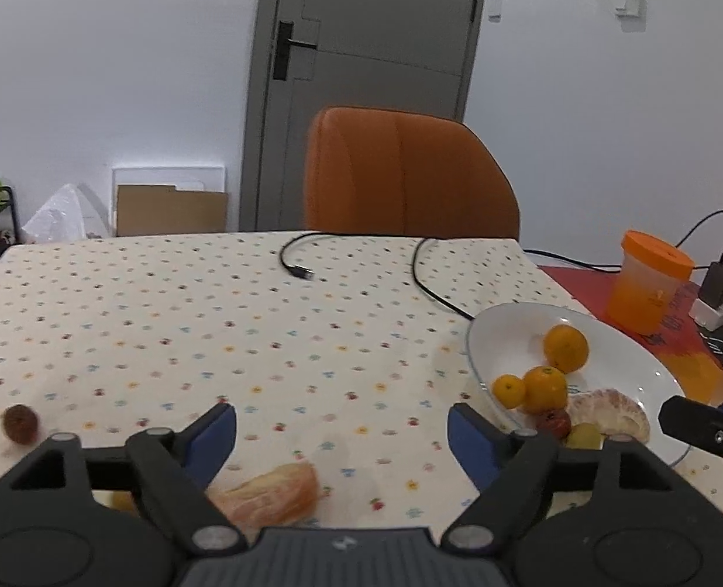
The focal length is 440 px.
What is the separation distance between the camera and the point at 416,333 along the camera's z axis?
0.387 metres

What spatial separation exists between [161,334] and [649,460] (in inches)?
13.24

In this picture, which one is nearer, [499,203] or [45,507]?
[45,507]

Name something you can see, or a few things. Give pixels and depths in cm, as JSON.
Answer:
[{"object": "plate", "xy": [500, 326], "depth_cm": 35.9}, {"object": "stray pomelo segment", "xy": [271, 495], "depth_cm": 19.6}]

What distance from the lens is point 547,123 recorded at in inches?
48.79

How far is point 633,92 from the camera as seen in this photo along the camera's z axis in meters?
0.881

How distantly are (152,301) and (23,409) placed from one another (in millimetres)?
177

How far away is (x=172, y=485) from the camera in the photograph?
7.1 centimetres

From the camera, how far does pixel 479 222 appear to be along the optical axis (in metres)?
0.815

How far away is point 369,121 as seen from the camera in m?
0.694

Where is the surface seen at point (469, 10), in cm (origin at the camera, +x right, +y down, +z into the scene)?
(46.0, -118.3, 150.5)

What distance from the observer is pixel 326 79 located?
5.009ft

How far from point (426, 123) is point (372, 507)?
0.716 meters

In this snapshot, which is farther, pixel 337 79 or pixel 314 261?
pixel 337 79

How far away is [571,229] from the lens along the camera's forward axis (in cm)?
118.4

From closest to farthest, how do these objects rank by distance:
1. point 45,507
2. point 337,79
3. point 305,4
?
point 45,507 < point 305,4 < point 337,79

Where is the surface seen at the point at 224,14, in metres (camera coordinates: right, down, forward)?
(-0.491, -1.032, 1.305)

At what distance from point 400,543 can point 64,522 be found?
55 mm
